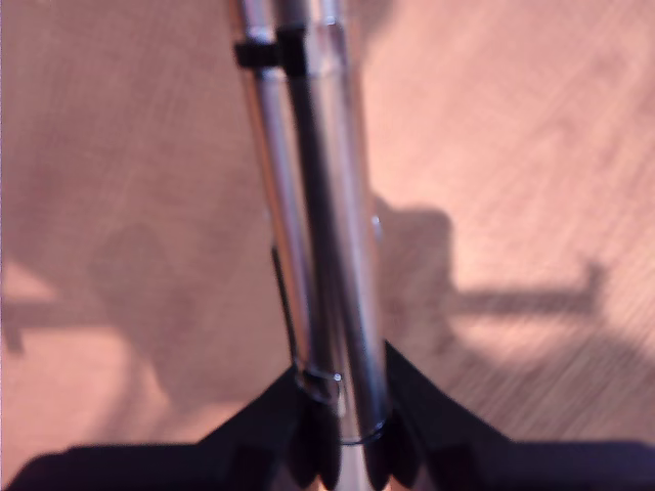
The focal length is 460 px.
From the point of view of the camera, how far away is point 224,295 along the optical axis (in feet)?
0.48

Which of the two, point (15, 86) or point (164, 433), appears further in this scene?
point (164, 433)

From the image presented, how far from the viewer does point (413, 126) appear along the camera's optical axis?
132 millimetres

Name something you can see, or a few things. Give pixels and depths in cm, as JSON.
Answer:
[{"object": "metallic laser pointer", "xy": [333, 226], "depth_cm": 6.6}]

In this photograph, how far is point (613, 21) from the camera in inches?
4.83

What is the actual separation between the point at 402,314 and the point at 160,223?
8.0 centimetres

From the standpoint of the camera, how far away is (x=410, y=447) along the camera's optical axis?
8.5cm

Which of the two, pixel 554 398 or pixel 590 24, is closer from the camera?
pixel 590 24

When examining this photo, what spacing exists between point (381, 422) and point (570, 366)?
92mm

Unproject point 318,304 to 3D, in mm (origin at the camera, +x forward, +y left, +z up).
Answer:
(72, 3, -8)

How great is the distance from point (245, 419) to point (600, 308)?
0.371ft

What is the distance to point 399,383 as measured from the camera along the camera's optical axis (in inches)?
3.99

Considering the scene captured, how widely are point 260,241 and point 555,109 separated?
0.303ft

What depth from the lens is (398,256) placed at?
0.14m

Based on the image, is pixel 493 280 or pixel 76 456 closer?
pixel 76 456

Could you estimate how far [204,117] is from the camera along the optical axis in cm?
13.4

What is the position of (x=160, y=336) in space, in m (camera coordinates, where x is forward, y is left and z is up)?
(0.151, 0.058, -0.027)

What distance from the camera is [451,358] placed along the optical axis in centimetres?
14.9
